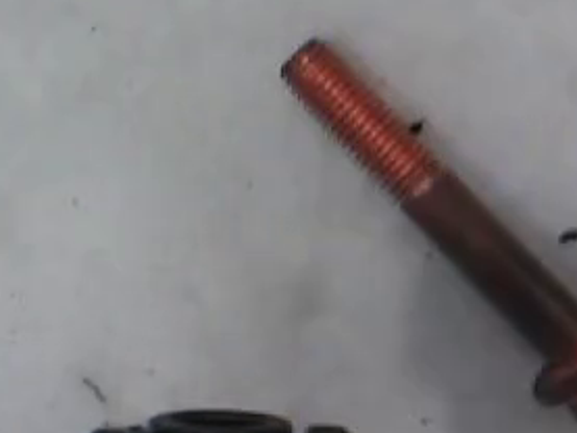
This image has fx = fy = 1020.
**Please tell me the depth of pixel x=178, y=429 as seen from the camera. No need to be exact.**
~4 in

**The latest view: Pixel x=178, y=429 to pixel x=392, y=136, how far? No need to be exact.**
~3 in

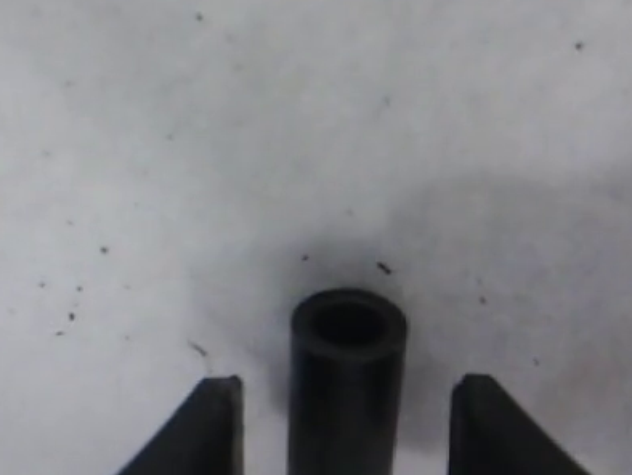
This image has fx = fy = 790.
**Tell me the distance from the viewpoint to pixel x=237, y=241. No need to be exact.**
~5 in

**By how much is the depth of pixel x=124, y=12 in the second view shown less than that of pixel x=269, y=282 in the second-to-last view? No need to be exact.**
3 in

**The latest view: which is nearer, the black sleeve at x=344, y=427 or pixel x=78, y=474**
the black sleeve at x=344, y=427

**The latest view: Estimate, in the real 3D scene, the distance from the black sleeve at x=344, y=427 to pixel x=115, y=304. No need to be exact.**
~2 in

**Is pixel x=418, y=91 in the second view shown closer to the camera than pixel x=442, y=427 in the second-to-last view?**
yes

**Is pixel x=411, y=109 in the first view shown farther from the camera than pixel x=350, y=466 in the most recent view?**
yes

